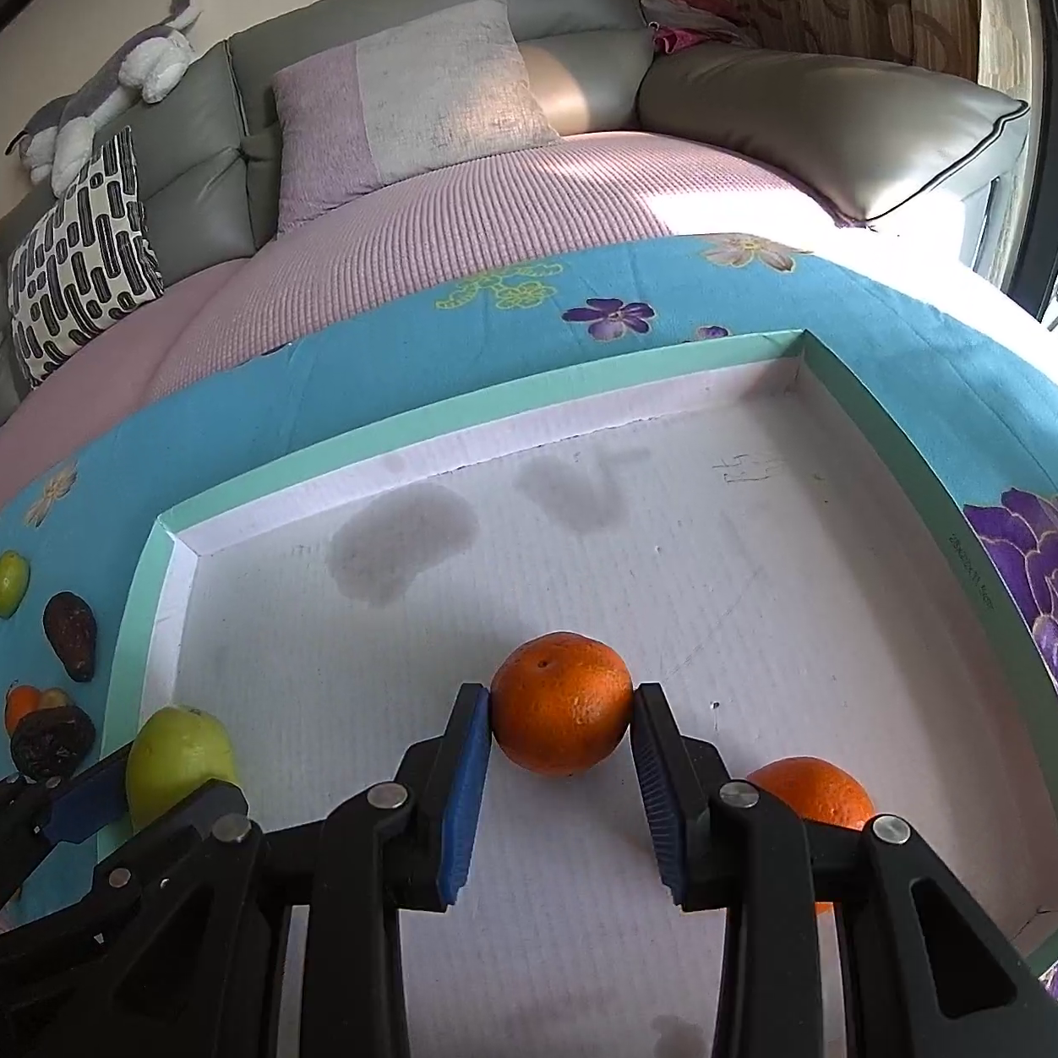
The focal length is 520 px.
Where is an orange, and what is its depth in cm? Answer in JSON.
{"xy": [562, 698], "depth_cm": 11.1}
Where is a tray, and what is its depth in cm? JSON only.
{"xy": [472, 404], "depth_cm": 18.1}
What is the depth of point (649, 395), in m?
0.189
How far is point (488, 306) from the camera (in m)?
0.277
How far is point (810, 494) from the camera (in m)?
0.167
